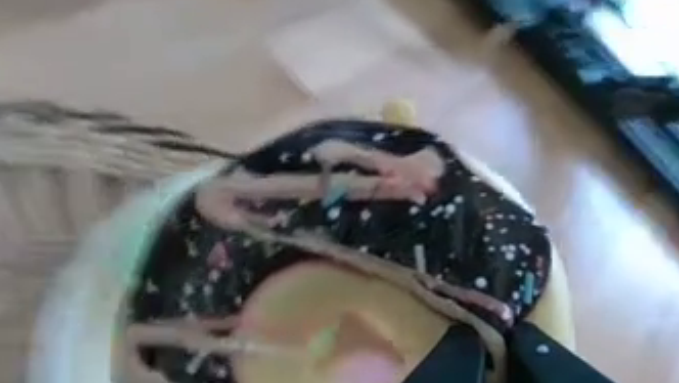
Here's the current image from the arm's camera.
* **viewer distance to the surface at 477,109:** 425 mm.
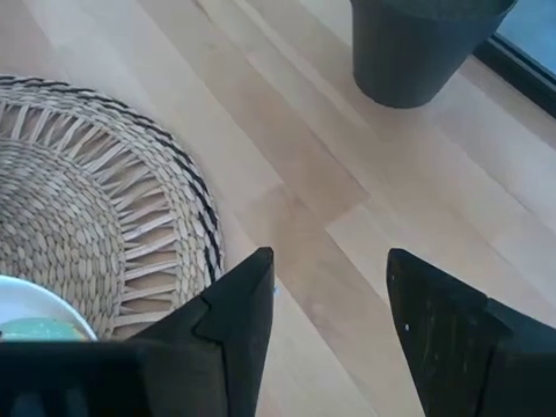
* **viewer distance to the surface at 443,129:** 313 mm.
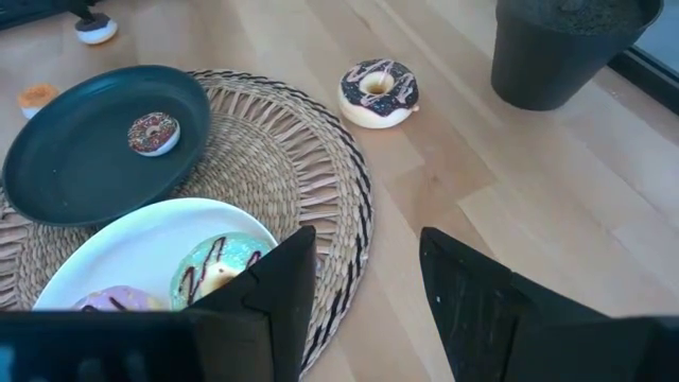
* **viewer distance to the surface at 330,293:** 262 mm.
